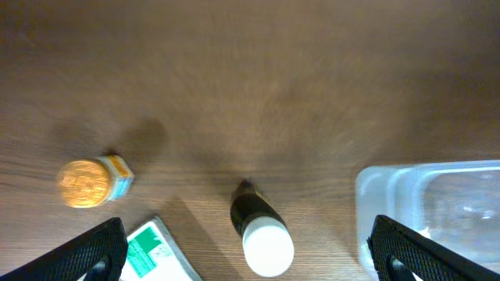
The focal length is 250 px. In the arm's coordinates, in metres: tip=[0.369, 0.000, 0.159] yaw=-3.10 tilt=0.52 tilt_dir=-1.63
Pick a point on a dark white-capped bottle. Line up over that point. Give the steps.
Dark white-capped bottle: at (259, 225)
Spot straight below the gripper: (240, 183)
Gap right in the image ≈ 0.009 m
Gap up in the image ≈ -0.014 m
Image right, in the arm's axes = (cos(yaw), sin(yaw)) = (cos(-3.10), sin(-3.10)) = (-0.999, -0.042)
Image up, in the arm's axes = (-sin(yaw), cos(yaw)) = (0.042, -0.999)
Move = gap right · image right + gap up · image up = 0.009 · (-0.999, -0.042) + (-0.014) · (0.042, -0.999) = (-0.010, 0.014) m
Goal = tip + move = (0.369, 0.000) + (-0.010, 0.014) = (0.359, 0.014) m
Distance to move = √((-0.010)² + 0.014²) = 0.017 m
Lined up to begin with (within 0.02 m)? 0.017 < 0.02, so yes
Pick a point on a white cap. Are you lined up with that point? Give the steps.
White cap: at (268, 244)
Spot straight below the gripper: (240, 183)
Gap right in the image ≈ 0.014 m
Gap up in the image ≈ -0.024 m
Image right, in the arm's axes = (cos(yaw), sin(yaw)) = (cos(-3.10), sin(-3.10)) = (-0.999, -0.042)
Image up, in the arm's axes = (-sin(yaw), cos(yaw)) = (0.042, -0.999)
Move = gap right · image right + gap up · image up = 0.014 · (-0.999, -0.042) + (-0.024) · (0.042, -0.999) = (-0.015, 0.023) m
Goal = tip + move = (0.369, 0.000) + (-0.015, 0.023) = (0.354, 0.023) m
Distance to move = √((-0.015)² + 0.023²) = 0.027 m
Lined up (within 0.02 m)? 0.027 ≥ 0.02, so no
